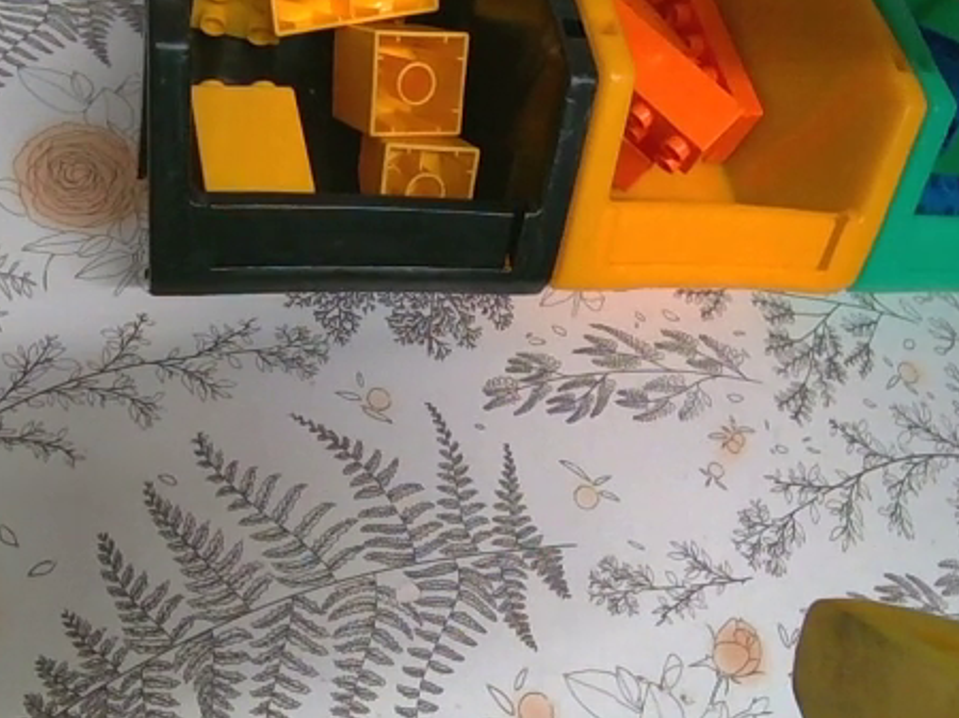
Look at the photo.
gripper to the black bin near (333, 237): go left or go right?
Left
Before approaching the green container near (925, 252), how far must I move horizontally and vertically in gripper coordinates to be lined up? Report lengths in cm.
19.8 cm to the right, 2.9 cm down
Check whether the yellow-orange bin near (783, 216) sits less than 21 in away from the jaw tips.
Yep
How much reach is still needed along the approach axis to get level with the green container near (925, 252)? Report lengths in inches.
Approximately 8.3 in
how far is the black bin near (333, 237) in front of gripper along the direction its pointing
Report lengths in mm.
Approximately 152 mm
